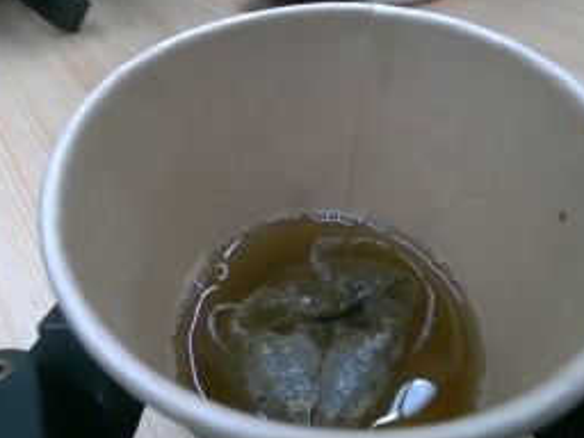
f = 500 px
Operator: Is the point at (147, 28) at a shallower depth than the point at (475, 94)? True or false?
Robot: false
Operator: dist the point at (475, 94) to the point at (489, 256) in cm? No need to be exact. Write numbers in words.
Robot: three centimetres
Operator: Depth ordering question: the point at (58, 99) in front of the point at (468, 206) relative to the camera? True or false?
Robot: false
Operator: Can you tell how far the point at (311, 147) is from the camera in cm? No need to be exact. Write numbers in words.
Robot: eleven centimetres
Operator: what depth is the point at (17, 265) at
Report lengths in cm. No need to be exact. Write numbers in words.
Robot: sixteen centimetres
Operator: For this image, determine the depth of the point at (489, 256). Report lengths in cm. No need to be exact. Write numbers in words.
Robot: nine centimetres
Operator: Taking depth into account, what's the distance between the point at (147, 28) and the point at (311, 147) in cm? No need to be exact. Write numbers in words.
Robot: twenty centimetres
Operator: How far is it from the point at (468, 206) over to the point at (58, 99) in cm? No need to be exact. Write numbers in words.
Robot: twenty centimetres
